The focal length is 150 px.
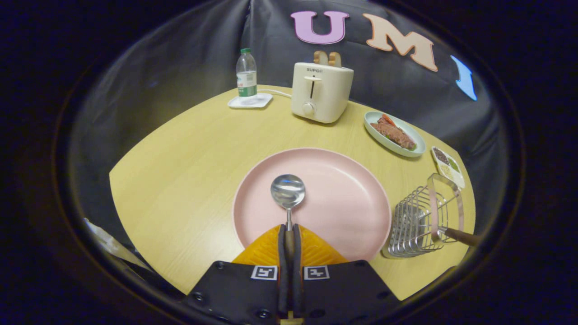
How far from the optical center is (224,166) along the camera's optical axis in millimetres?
256

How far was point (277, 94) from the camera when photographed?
52.2cm

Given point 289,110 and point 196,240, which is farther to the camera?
point 289,110

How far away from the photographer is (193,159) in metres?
0.267

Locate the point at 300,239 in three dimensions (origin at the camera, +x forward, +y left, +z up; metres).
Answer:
(0.112, -0.008, -0.070)

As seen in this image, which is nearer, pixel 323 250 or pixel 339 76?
pixel 323 250

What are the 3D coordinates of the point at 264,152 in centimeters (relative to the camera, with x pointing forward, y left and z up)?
(28.3, 5.3, 3.5)

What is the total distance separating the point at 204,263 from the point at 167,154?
0.309m

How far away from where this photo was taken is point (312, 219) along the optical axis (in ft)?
0.619

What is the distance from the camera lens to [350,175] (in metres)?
0.233

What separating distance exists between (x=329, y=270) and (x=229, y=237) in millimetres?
156

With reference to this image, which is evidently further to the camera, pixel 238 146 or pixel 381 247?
pixel 238 146

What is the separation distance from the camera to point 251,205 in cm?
19.1

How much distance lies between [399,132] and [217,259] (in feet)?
1.536

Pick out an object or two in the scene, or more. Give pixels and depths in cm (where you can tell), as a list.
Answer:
- wooden-handled utensil [460,236]
- spoon [288,192]
- pink plate [351,207]: 19.8 cm

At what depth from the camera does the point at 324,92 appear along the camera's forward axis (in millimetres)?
287

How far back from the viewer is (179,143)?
0.997ft

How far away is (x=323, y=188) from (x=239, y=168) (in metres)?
0.151
